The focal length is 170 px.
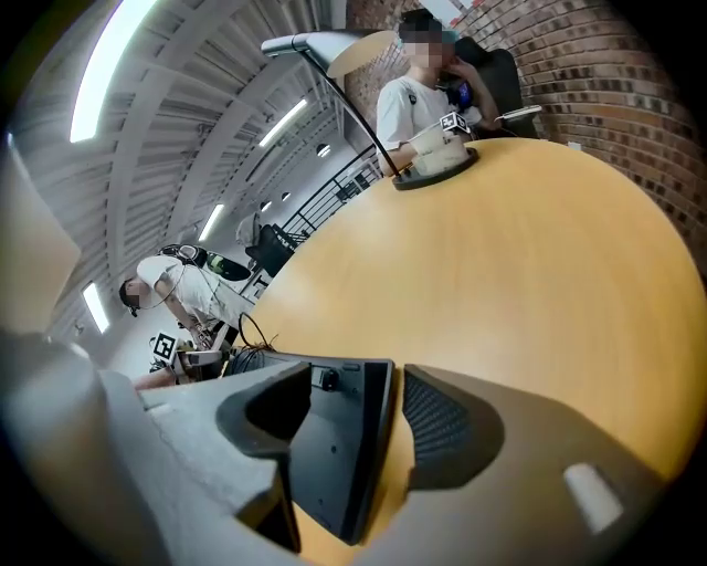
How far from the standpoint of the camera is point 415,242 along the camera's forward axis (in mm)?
197

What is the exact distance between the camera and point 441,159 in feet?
0.804

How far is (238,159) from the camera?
3.120m

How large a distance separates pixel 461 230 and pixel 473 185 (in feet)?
0.345

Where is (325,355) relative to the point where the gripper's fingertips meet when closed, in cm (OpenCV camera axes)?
(-2.6, 2.9, 6.6)

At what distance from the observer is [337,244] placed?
15.85 inches

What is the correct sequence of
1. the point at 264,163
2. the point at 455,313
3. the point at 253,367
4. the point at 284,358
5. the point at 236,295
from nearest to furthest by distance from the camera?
1. the point at 455,313
2. the point at 284,358
3. the point at 253,367
4. the point at 236,295
5. the point at 264,163

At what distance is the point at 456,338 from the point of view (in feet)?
0.322

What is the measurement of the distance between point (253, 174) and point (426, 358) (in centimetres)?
585.3

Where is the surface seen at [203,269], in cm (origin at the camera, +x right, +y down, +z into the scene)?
(-121.7, -9.2, 106.5)

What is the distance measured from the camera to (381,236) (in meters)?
0.271

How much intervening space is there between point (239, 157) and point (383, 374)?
17.066 feet

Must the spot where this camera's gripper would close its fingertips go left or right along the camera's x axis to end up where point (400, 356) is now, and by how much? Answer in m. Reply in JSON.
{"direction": "right", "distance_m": 0.041}

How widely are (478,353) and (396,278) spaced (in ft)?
0.368

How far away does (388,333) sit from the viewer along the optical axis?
14.0cm

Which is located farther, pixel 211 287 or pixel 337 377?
pixel 211 287

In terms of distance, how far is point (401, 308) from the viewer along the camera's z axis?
147 mm

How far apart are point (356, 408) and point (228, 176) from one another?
215.70 inches

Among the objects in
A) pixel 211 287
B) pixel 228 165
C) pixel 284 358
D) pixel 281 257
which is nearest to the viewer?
pixel 284 358

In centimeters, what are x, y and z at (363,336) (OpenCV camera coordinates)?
(0.8, 5.4, 15.6)

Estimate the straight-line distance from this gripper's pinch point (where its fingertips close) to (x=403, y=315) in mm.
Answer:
64

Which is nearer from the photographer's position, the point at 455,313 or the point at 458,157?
the point at 455,313

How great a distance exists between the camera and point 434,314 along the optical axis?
0.122 metres

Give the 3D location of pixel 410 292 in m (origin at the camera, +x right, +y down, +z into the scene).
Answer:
(0.052, 0.011, 0.153)

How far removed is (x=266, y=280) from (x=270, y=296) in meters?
1.925

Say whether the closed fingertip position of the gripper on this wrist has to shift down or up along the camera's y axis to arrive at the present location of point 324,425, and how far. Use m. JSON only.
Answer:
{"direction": "down", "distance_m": 0.056}

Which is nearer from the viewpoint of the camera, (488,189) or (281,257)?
(488,189)
